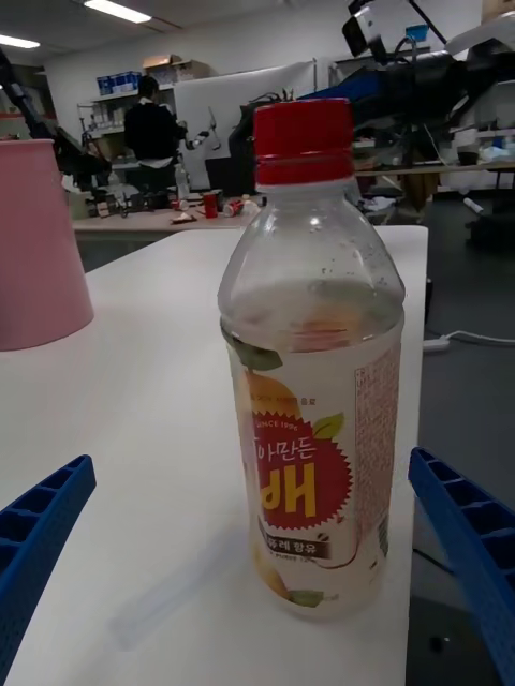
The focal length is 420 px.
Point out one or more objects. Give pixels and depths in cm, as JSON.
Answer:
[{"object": "PET bottle", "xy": [313, 364], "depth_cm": 13.7}]

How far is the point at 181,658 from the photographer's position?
0.593 feet

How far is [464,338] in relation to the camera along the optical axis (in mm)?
2238

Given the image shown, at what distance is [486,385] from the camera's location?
182.4cm

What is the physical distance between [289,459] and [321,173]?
0.100 metres

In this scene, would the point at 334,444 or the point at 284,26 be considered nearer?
the point at 334,444

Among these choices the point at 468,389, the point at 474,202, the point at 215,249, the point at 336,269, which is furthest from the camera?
the point at 474,202

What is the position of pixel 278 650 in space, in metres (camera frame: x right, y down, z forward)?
(0.010, 0.131, 0.180)

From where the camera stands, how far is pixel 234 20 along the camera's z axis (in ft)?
20.623

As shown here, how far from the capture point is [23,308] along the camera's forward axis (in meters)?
0.487

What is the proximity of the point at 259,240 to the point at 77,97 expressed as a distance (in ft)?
29.984

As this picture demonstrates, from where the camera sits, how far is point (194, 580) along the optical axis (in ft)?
0.701

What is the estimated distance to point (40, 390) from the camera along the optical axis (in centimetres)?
40.8

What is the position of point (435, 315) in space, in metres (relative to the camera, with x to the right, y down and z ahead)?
(1.088, -0.185, 2.554)

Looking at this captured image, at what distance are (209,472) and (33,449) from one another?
147 mm

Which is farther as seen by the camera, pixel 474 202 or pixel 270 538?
pixel 474 202

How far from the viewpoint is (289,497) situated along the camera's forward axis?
167mm

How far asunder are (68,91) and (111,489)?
921.2 cm
